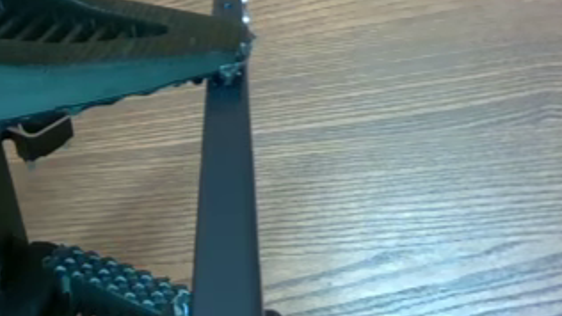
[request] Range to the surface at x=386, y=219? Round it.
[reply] 39 cm
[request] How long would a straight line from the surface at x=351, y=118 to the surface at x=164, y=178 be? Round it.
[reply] 14 cm
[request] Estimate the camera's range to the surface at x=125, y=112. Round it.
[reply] 45 cm
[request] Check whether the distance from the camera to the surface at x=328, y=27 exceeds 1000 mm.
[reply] nope
